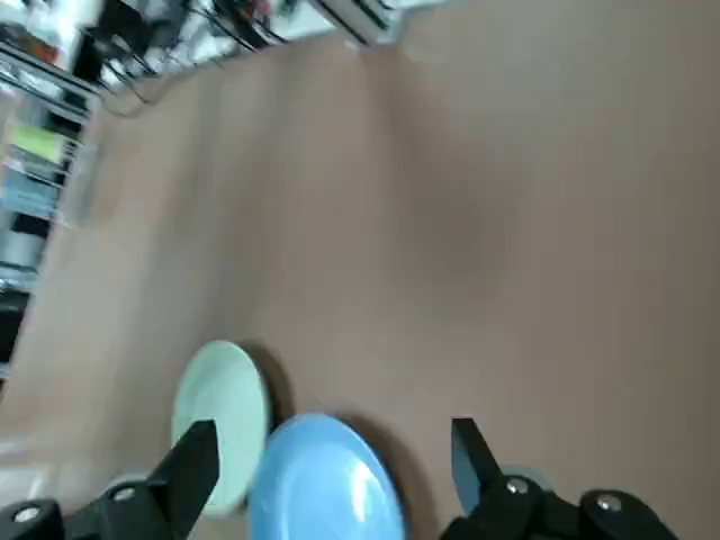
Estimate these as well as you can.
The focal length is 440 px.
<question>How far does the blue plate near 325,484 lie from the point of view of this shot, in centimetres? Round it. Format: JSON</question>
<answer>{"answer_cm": 43}</answer>
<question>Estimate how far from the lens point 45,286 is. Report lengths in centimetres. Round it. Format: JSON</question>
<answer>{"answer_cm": 115}</answer>
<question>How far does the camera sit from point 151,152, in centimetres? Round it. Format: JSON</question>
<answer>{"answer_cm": 86}</answer>
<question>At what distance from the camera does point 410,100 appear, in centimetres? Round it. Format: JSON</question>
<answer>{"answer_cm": 45}</answer>
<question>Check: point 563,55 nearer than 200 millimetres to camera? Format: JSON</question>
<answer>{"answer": false}</answer>
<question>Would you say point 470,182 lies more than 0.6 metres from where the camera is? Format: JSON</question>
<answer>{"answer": false}</answer>
